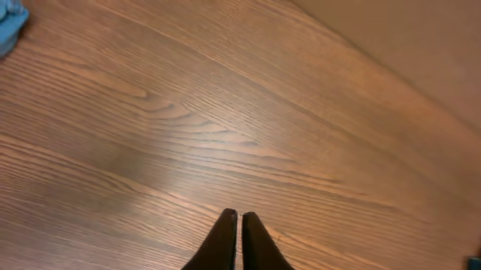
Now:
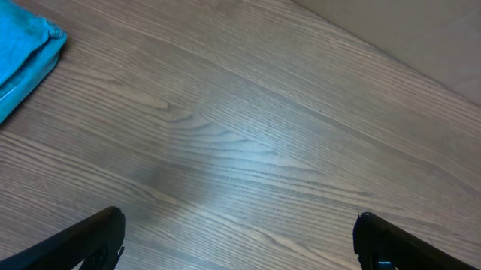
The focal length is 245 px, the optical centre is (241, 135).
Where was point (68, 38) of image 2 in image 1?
[30, 15]
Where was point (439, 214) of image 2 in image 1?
[397, 198]
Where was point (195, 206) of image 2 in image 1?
[176, 197]
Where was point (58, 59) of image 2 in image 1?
[19, 38]
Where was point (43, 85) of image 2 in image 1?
[1, 68]
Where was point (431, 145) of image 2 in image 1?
[394, 136]
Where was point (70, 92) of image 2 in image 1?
[34, 76]
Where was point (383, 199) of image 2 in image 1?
[352, 186]
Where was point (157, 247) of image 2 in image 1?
[136, 240]
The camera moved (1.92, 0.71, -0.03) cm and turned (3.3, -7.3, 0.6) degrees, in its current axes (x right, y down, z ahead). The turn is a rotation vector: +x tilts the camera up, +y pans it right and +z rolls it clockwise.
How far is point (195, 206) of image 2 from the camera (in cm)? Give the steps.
Same point in image 1: (176, 197)
Lens distortion: small
Without the rotation = (176, 197) rotated by (-3.3, 7.3, -0.6) degrees = (208, 211)
Parallax in x = 208 − 195 = 13 px
Pixels from centre = 208 − 241 = -33 px
Depth = (focal length × move right − pixels from centre × move ahead) ÷ parallax = (245 × 1.92 − (-33) × (-0.03)) ÷ 13 = (470.4 − 0.99) ÷ 13 = 469.41 ÷ 13 = 36.1 cm
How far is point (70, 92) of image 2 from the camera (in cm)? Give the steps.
Same point in image 1: (34, 76)
Lens distortion: small
Without the rotation = (34, 76) rotated by (-3.3, 7.3, -0.6) degrees = (84, 97)
Parallax in x = 84 − 70 = 14 px
Pixels from centre = 84 − 241 = -157 px
Depth = (focal length × move right − pixels from centre × move ahead) ÷ parallax = (245 × 1.92 − (-157) × (-0.03)) ÷ 14 = (470.4 − 4.71) ÷ 14 = 465.69 ÷ 14 = 33.3 cm
